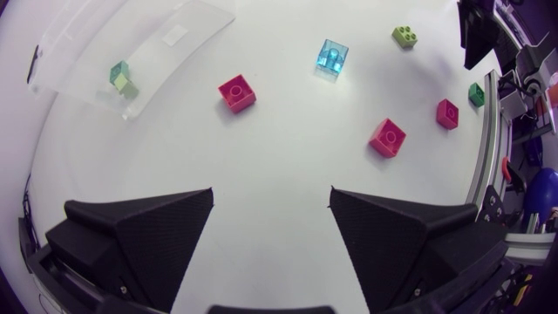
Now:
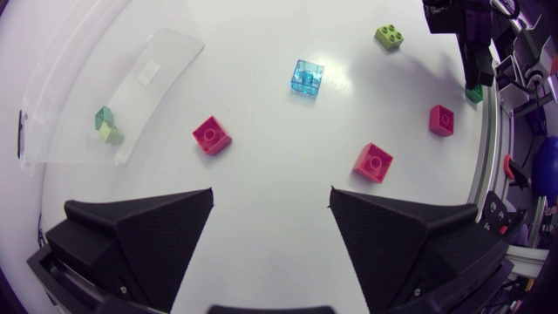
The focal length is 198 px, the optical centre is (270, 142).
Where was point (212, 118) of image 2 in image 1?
[240, 76]
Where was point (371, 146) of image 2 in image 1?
[388, 121]
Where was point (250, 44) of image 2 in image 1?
[280, 22]
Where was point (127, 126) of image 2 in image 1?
[144, 82]
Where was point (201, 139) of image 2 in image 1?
[227, 95]
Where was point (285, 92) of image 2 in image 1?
[310, 67]
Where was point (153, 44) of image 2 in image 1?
[181, 12]
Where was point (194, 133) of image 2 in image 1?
[220, 88]
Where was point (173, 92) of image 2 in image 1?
[199, 53]
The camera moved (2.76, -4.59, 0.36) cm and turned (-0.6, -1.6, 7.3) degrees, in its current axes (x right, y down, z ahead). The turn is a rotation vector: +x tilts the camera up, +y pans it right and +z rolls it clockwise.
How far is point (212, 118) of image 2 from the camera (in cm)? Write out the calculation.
In image 1: (240, 76)
Lens distortion: small
Without the rotation = (240, 76) rotated by (0.6, 1.6, -7.3) degrees = (237, 78)
Shift in y = 78 - 118 = -40 px
Pixels from centre = 78 - 142 = -64 px
Depth = (focal length × move down - pixels from centre × move ahead) / shift = (198 × (-4.59) - (-64) × 0.36) / (-40) = (-908.82 - (-23.04)) / (-40) = -885.78 / (-40) = 22.1 cm
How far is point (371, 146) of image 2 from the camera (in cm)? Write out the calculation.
In image 1: (388, 121)
Lens distortion: too large to triangulate
Depth ≈ 18.9 cm
